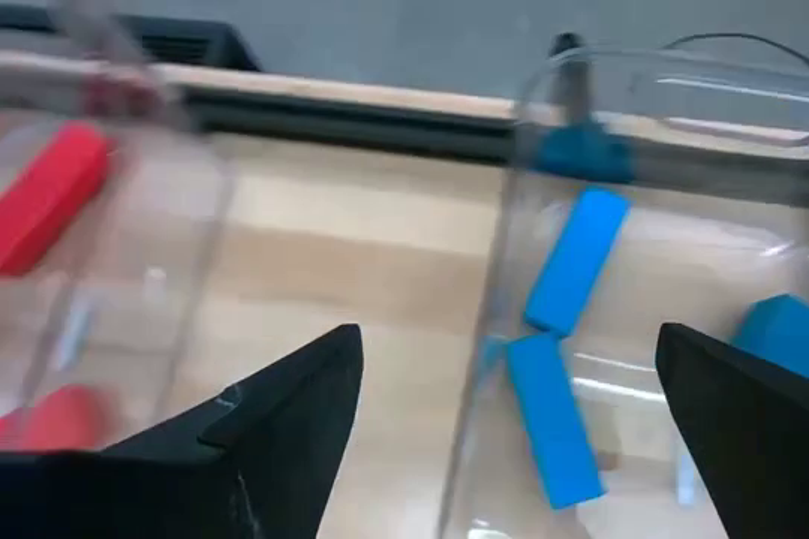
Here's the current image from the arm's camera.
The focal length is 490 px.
To line the gripper up with the blue block at (565, 461) in its own frame, it must move 10.0 cm down.
Seen from the camera, the blue block at (565, 461) lies at a depth of 21.3 cm.
Measured against the claw, the blue block at (565, 461) lies right.
